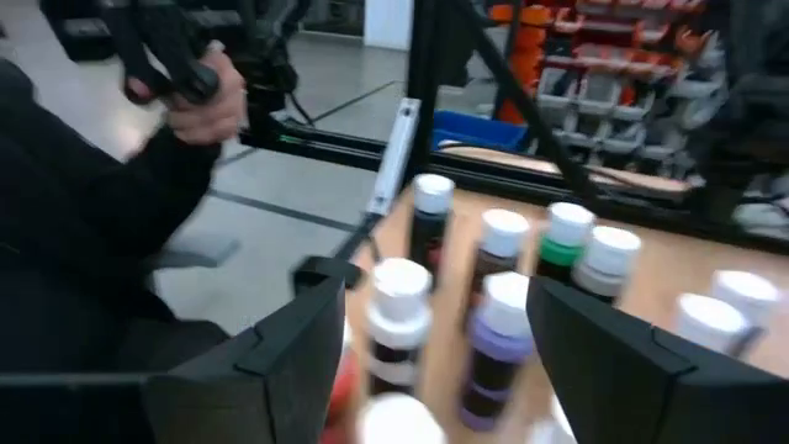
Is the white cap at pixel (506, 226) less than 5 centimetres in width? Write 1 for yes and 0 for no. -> 1
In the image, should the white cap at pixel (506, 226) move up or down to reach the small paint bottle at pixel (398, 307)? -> Down
